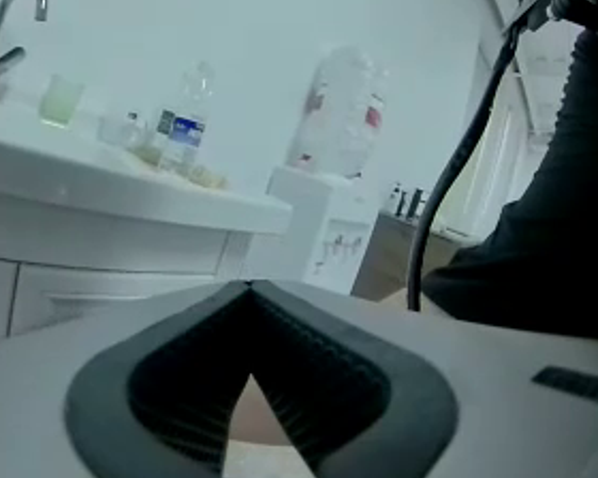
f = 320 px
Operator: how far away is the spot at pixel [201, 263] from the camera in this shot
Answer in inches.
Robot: 20.0 in
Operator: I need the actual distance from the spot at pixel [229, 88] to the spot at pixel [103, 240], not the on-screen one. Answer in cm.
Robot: 69.4 cm
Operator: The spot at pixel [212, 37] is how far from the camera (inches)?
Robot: 30.2 in
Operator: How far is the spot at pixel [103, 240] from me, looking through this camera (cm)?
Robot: 36.9 cm
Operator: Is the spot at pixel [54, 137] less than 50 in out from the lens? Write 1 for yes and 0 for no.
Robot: 1
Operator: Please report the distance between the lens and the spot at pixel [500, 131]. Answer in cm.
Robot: 364.7 cm
